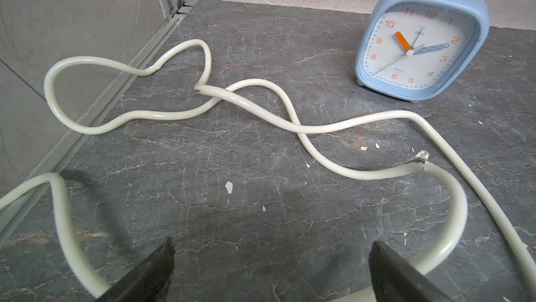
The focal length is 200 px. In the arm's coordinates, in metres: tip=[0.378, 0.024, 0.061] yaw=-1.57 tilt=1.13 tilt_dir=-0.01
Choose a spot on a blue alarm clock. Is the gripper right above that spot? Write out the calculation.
Blue alarm clock: at (419, 41)
Going straight down, the gripper lands at: (270, 272)
Gap right in the image ≈ 0.141 m
Gap up in the image ≈ 0.168 m
Image right, in the arm's axes = (cos(yaw), sin(yaw)) = (cos(-1.57), sin(-1.57)) = (0.001, -1.000)
Image up, in the arm's axes = (-sin(yaw), cos(yaw)) = (1.000, 0.001)
Move = gap right × image right + gap up × image up = 0.141 × (0.001, -1.000) + 0.168 × (1.000, 0.001) = (0.168, -0.141) m
Target = tip + move = (0.378, 0.024) + (0.168, -0.141) = (0.546, -0.117) m
Length of the move = √(0.168² + (-0.141)²) = 0.219 m
Lined up (within 0.02 m)? 0.219 ≥ 0.02, so no
